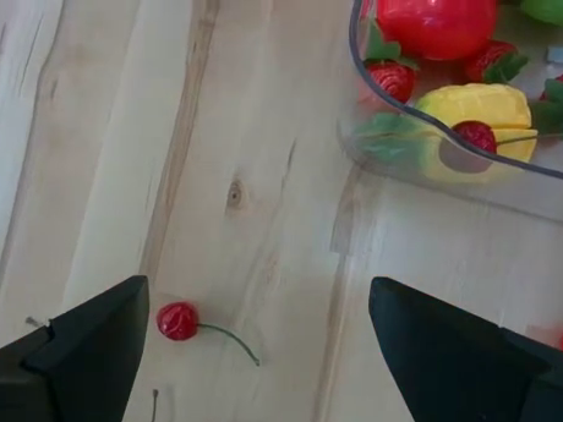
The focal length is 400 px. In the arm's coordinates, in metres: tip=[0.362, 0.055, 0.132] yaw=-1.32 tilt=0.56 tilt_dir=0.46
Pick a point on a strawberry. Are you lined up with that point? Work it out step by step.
Strawberry: pixel (391, 74)
Where the gripper would land: (271, 297)
Gap right in the picture ≈ 0.066 m
Gap up in the picture ≈ 0.112 m
Picture right, in the arm's axes = (cos(yaw), sin(yaw)) = (cos(-1.32), sin(-1.32)) = (0.248, -0.969)
Picture up, in the arm's axes = (-sin(yaw), cos(yaw)) = (0.969, 0.248)
Move = gap right × picture right + gap up × picture up = 0.066 × (0.248, -0.969) + 0.112 × (0.969, 0.248) = (0.125, -0.036) m
New position = tip + move = (0.362, 0.055) + (0.125, -0.036) = (0.487, 0.019) m
Length of the move = √(0.125² + (-0.036)²) = 0.130 m
Lined up (within 0.02 m)? 0.130 ≥ 0.02, so no
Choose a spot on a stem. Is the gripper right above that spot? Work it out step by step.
Stem: pixel (206, 325)
Where the gripper would land: (271, 297)
Gap right in the picture ≈ -0.038 m
Gap up in the picture ≈ -0.017 m
Picture right, in the arm's axes = (cos(yaw), sin(yaw)) = (cos(-1.32), sin(-1.32)) = (0.248, -0.969)
Picture up, in the arm's axes = (-sin(yaw), cos(yaw)) = (0.969, 0.248)
Move = gap right × picture right + gap up × picture up = -0.038 × (0.248, -0.969) + (-0.017) × (0.969, 0.248) = (-0.026, 0.033) m
New position = tip + move = (0.362, 0.055) + (-0.026, 0.033) = (0.336, 0.088) m
Length of the move = √((-0.026)² + 0.033²) = 0.042 m
Lined up (within 0.02 m)? 0.042 ≥ 0.02, so no
